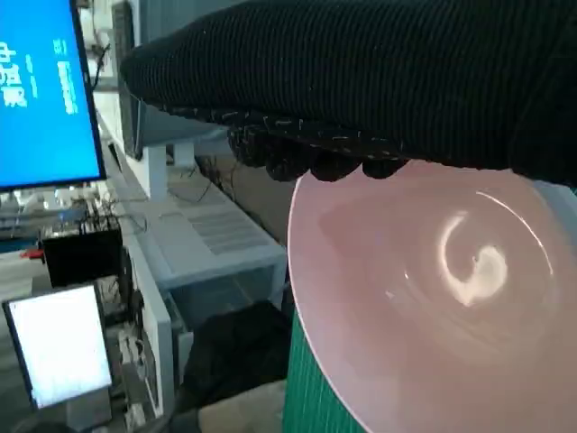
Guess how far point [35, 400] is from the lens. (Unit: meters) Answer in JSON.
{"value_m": 1.71}
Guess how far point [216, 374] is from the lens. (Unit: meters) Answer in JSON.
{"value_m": 1.12}
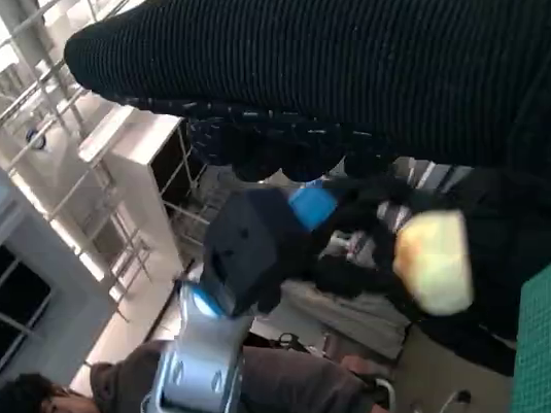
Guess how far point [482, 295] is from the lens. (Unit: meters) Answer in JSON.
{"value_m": 1.20}
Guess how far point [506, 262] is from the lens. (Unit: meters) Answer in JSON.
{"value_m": 1.09}
